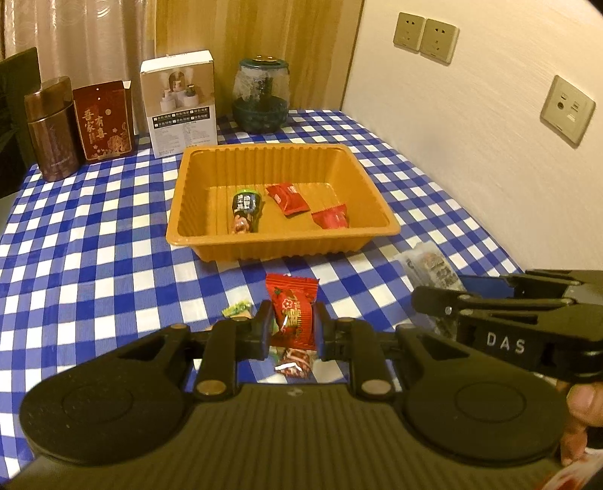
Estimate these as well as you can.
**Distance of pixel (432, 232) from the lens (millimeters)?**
429 mm

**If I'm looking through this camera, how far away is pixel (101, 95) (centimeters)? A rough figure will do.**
37 cm

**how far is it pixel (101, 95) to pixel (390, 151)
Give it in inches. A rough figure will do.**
25 in

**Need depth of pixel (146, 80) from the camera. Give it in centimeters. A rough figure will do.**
38 cm

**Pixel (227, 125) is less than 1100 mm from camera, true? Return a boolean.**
true

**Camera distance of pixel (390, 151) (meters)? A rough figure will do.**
0.61 m

